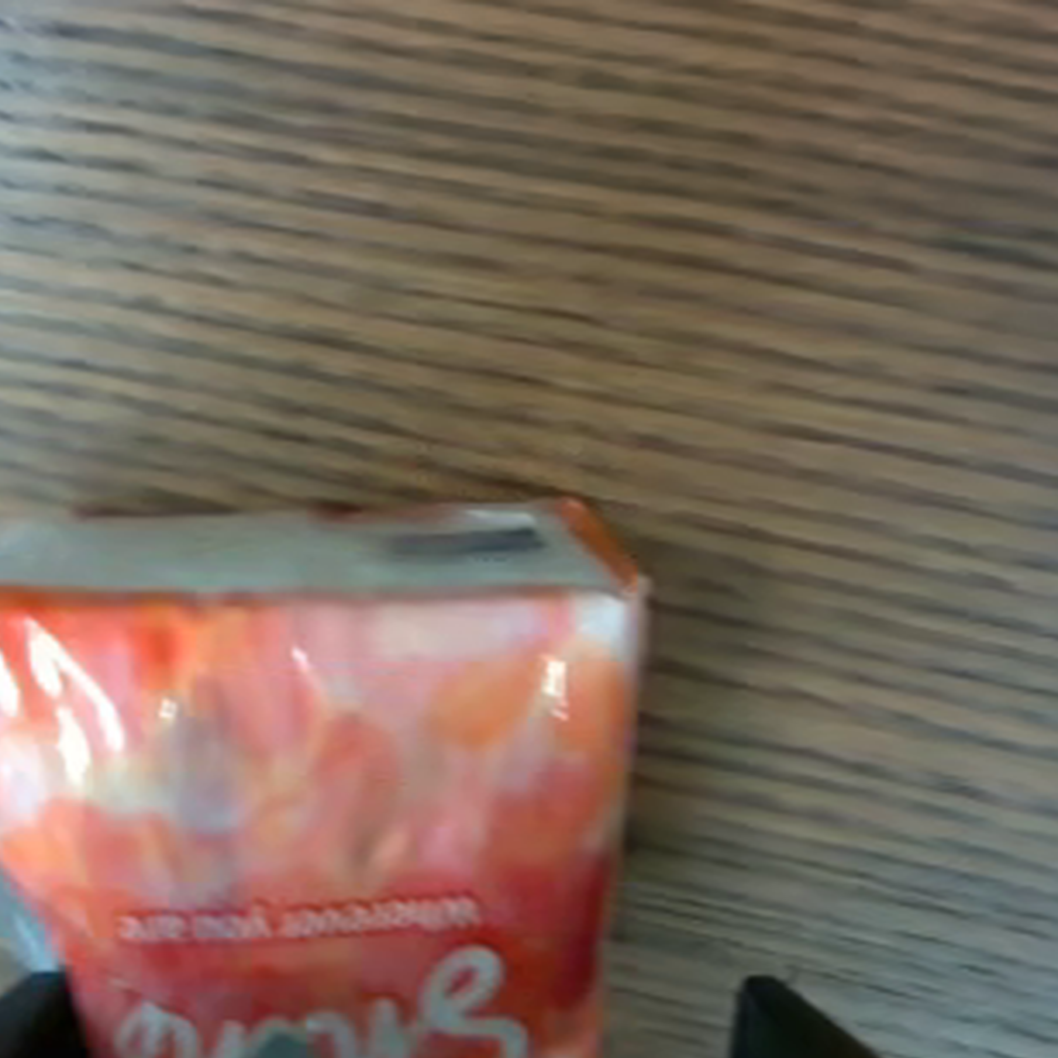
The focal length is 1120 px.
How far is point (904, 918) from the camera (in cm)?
10.9
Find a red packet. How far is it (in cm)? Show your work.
Position in the image: (284, 711)
Endpoints: (1, 871), (611, 871)
Size in the image = 611 - 1 = 610 px
Physical size ≈ 4.5 cm
Distance = focal length * physical size / size in the image = 1120 * 4.5 / 610 = 8.3 cm
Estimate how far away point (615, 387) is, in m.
0.096
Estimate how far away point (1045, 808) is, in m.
0.104
